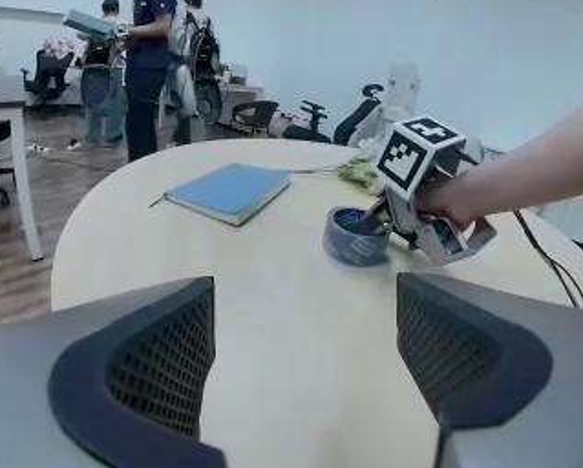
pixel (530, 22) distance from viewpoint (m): 1.50
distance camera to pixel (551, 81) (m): 1.64
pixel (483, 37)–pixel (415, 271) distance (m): 2.84
